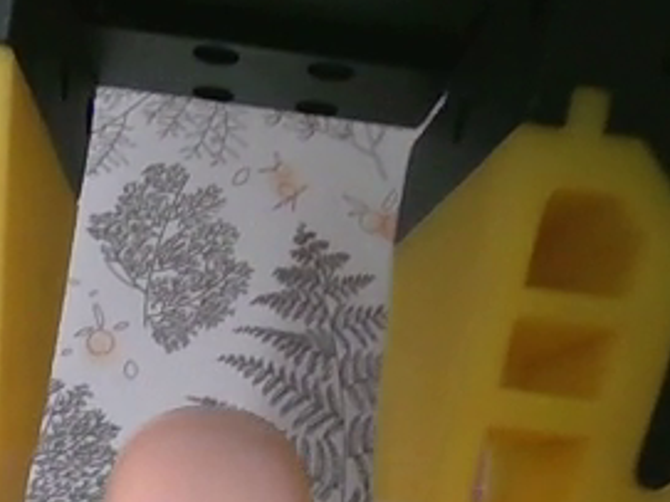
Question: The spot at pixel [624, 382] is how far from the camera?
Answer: 9.8 centimetres

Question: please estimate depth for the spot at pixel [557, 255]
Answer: 10.5 centimetres

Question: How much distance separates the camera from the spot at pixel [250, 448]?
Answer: 8.7 centimetres

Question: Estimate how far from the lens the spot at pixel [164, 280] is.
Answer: 32.9 centimetres

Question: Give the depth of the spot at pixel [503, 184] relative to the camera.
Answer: 9.5 centimetres

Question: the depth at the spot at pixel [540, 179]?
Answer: 9.4 centimetres

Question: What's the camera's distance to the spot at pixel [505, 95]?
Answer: 10.1 centimetres

